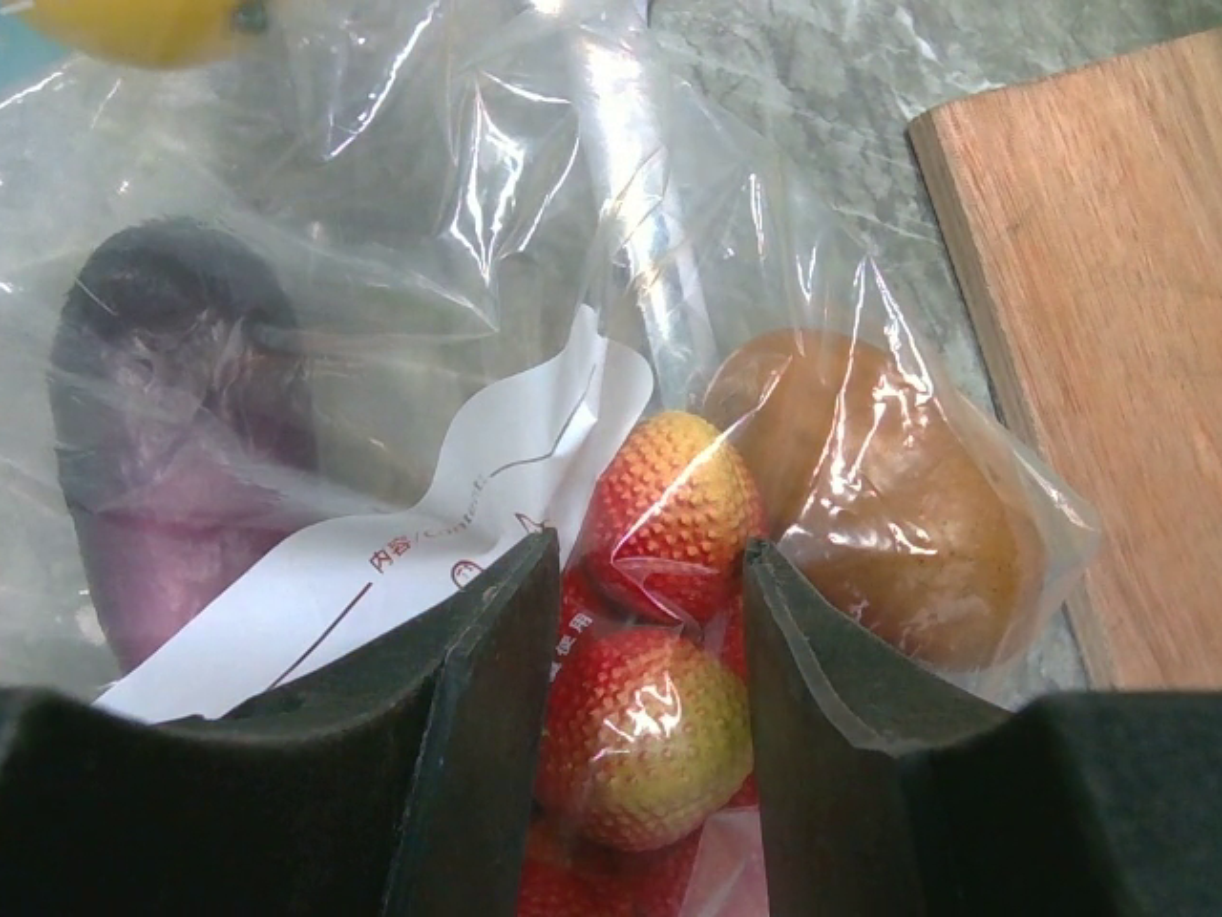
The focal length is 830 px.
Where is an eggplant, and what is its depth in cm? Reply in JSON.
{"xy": [182, 405], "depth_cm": 19.5}
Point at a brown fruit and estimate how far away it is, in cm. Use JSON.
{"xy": [896, 505], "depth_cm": 17.9}
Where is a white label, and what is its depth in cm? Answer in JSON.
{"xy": [361, 572], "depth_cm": 13.7}
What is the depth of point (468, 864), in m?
0.087
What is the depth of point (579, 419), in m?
0.153
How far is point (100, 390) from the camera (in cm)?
19.5
